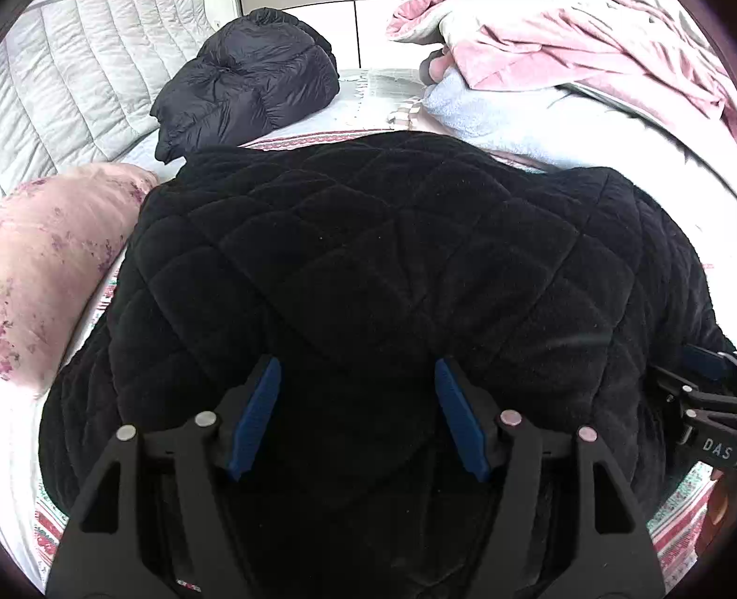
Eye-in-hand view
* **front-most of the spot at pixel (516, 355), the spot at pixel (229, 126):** The spot at pixel (516, 355).
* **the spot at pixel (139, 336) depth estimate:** 4.1 inches.
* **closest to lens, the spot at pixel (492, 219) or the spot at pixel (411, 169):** The spot at pixel (492, 219).
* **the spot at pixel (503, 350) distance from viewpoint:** 4.3 inches.
